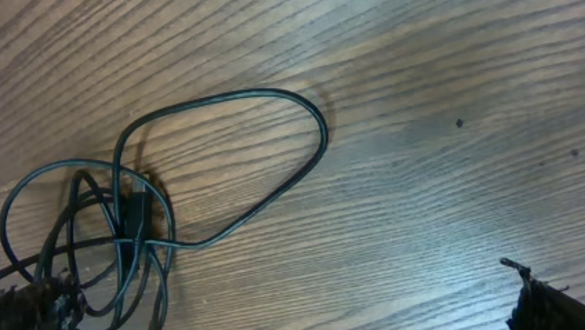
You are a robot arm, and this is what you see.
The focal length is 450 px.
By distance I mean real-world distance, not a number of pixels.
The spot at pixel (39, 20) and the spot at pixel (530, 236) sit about 33.9 centimetres from each other.
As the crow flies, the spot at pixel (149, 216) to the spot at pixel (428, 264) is 19.0 centimetres.
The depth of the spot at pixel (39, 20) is 29.4 centimetres.
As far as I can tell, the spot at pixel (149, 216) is 31.8 centimetres from the camera.
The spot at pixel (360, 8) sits 24.2 centimetres from the camera.
